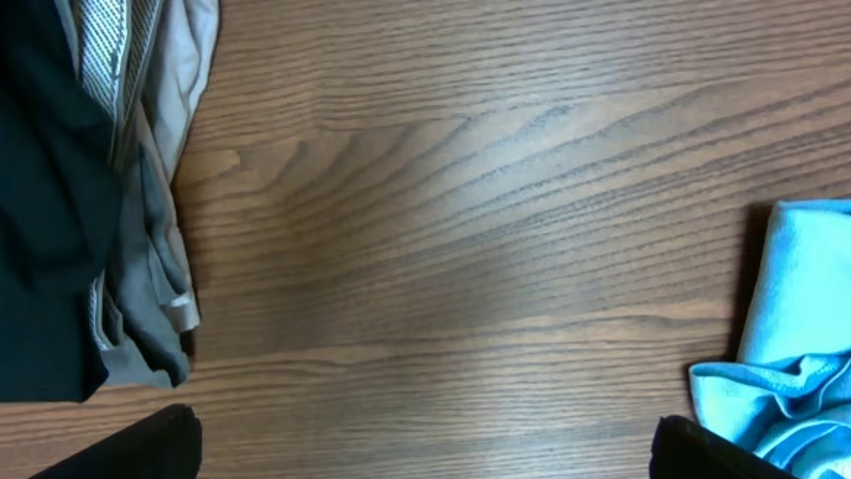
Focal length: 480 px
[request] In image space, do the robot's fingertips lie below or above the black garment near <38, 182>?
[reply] below
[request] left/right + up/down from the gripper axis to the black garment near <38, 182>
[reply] left 13.0 cm and up 2.8 cm
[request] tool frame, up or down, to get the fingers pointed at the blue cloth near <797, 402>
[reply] down
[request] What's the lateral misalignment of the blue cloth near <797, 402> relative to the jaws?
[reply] right 20.2 cm
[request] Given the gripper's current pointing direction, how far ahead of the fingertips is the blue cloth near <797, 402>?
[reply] about 12.8 cm
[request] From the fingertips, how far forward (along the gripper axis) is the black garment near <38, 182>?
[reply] about 8.3 cm
